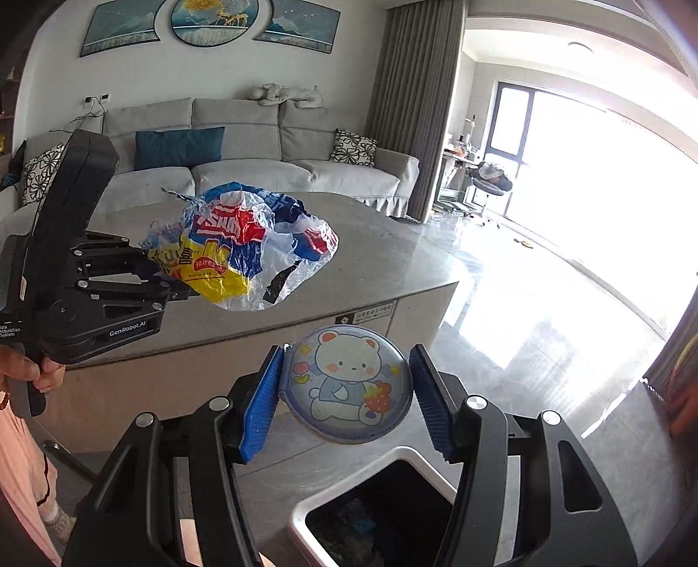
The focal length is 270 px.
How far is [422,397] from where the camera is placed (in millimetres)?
95

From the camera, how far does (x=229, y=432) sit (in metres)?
0.064

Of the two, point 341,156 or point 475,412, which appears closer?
point 475,412

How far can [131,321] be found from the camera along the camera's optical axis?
11.1cm

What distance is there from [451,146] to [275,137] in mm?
2141

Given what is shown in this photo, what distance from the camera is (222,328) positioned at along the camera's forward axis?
308 mm

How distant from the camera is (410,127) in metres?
2.076

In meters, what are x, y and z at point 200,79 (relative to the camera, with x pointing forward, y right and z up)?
(1.377, -1.172, 1.630)

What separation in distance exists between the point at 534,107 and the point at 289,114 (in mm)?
3290

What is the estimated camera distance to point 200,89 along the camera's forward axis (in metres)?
1.431

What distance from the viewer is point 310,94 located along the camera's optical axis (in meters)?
1.811

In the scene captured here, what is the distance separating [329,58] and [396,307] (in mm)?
2601

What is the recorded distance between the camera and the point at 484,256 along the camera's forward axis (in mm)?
1964

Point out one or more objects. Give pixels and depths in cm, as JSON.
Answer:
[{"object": "bin", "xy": [306, 510], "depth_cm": 23.4}, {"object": "bear tin", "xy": [347, 386], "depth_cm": 9.6}]

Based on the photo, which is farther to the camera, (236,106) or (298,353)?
(236,106)

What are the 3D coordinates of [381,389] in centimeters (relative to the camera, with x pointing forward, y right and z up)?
(9.7, 1.3, -4.0)

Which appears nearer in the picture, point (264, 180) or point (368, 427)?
point (368, 427)

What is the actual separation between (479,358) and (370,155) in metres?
1.845
